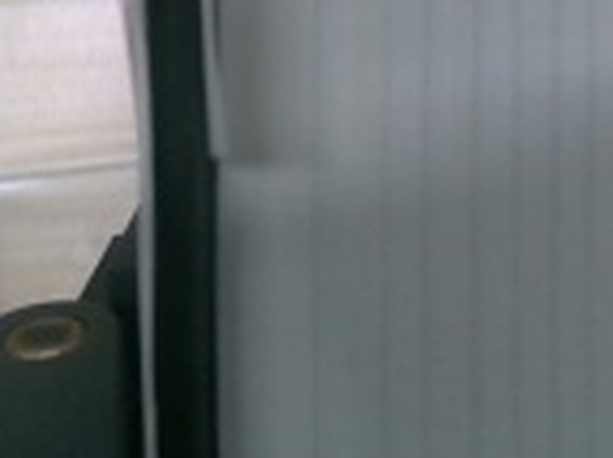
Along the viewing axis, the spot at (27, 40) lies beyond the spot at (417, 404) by 0.19 metres.
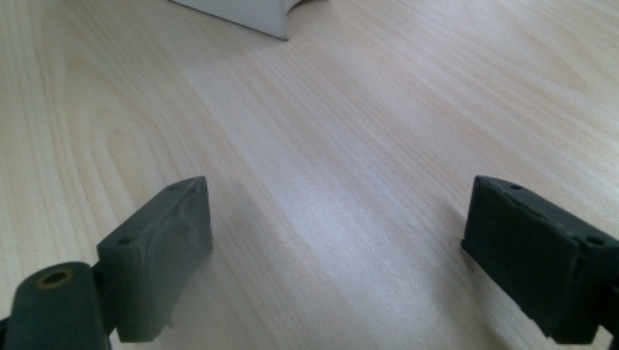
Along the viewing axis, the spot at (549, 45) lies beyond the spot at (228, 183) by 0.03 metres.
